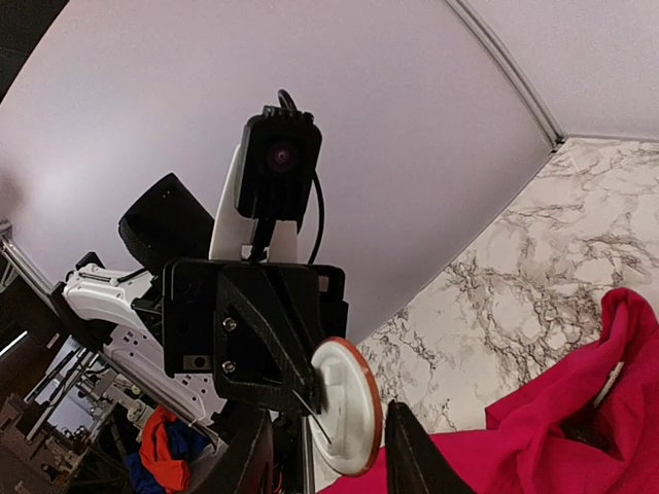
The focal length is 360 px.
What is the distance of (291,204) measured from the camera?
17.4 cm

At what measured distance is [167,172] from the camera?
0.60m

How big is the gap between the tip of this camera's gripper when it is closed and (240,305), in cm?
6.9

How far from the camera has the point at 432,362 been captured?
451 millimetres

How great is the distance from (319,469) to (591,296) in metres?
0.42

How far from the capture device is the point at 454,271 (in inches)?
22.51

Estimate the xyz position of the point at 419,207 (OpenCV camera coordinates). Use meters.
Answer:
(0.184, -0.070, 0.647)

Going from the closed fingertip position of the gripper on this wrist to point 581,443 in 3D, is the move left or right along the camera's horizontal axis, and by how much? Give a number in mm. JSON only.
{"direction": "right", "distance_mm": 166}

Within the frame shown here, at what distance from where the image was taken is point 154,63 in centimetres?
54.3

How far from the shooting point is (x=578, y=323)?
30.6 cm

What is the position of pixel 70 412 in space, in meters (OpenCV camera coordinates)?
(-2.625, 1.755, 2.784)

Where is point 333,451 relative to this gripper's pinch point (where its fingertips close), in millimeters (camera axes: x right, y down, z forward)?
(2, 11, 1)

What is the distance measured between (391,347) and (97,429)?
12.104ft

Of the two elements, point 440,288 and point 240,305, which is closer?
point 240,305

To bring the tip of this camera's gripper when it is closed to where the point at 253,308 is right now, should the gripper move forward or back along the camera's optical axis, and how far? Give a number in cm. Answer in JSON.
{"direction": "forward", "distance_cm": 4.6}

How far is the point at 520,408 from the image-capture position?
0.609 ft

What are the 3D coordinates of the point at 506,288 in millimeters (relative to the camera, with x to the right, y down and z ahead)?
(254, 61, 441)

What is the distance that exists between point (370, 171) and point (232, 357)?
0.52 m

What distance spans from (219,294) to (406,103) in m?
0.56

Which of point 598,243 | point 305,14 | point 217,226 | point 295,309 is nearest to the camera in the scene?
point 295,309

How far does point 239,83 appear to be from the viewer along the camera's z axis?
568mm

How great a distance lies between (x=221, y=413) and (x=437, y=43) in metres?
0.73

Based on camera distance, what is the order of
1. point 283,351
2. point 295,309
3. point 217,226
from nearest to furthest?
point 283,351
point 295,309
point 217,226

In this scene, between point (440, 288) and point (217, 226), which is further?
point (440, 288)

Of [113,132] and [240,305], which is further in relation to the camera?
[113,132]

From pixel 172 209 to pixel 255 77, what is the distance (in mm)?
433

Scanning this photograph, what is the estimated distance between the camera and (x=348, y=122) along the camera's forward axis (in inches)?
23.67
